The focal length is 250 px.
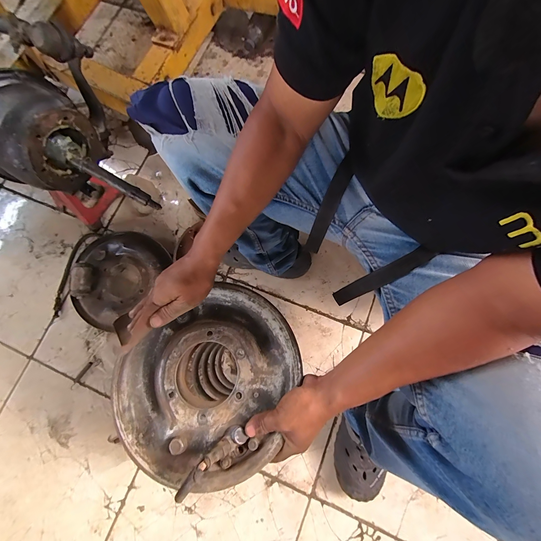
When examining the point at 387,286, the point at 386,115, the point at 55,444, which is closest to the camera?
the point at 386,115

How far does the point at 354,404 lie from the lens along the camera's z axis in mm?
306

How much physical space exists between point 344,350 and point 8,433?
88.3 cm

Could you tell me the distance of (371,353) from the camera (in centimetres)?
31.0

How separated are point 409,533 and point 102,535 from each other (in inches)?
27.68

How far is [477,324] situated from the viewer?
0.801ft

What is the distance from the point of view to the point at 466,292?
258 millimetres

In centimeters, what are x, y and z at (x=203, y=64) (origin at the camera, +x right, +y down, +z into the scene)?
(-23.7, -72.3, 89.3)

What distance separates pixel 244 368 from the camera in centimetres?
37.5

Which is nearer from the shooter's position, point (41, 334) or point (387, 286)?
point (387, 286)

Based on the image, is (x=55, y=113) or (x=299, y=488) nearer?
(x=55, y=113)

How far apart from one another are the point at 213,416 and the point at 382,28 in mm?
444

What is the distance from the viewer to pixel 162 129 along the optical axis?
347 millimetres

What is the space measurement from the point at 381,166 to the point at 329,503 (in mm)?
732

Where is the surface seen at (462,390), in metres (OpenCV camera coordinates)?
(0.199, 0.125, 0.263)

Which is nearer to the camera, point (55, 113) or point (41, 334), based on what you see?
point (55, 113)

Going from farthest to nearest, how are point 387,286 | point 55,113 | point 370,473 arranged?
point 370,473
point 55,113
point 387,286

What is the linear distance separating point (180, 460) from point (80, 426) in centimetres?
49.3

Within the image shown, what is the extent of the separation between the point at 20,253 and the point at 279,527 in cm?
102.3

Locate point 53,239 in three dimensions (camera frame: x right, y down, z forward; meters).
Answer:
(-0.655, -0.093, 0.766)

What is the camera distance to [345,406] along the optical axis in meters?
0.31

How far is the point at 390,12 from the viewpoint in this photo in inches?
6.60

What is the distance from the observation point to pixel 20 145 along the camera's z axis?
1.342 ft
